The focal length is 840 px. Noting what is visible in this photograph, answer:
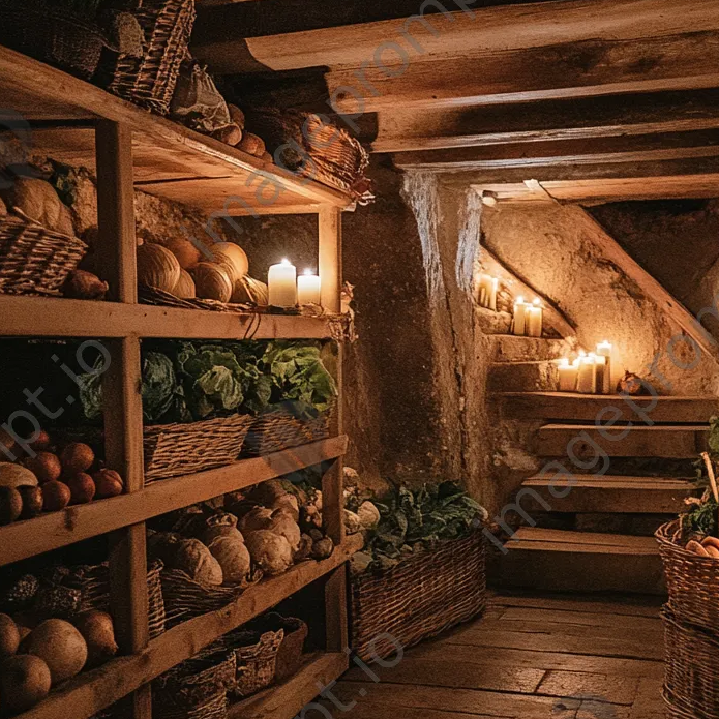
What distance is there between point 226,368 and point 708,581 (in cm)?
170

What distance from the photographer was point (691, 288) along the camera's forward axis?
6466mm

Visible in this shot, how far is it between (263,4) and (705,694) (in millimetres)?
2712

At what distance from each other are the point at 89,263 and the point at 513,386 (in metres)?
3.88

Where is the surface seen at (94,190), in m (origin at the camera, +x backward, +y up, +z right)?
(-3.10, 0.61, -0.95)

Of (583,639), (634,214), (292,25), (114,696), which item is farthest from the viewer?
(634,214)

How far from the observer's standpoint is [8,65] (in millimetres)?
1934

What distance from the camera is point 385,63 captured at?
332 centimetres

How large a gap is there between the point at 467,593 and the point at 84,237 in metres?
2.85

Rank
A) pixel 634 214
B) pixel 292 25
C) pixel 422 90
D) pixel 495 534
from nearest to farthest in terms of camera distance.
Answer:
pixel 292 25, pixel 422 90, pixel 495 534, pixel 634 214

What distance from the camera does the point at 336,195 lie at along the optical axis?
3.56 meters

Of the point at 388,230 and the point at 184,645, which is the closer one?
the point at 184,645

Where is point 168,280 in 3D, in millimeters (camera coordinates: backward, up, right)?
(-2619, 240, -582)

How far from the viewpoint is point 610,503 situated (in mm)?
5372

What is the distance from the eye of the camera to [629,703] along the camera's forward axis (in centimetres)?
341

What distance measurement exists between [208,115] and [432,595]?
262 cm

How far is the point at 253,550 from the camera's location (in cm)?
311

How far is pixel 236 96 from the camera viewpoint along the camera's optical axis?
3.31m

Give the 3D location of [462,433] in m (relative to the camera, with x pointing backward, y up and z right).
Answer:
(-5.25, -0.47, 0.65)

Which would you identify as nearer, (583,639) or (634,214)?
(583,639)

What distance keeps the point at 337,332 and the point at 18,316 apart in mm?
1789

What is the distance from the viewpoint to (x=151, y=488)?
244cm

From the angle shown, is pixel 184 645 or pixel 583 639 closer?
pixel 184 645
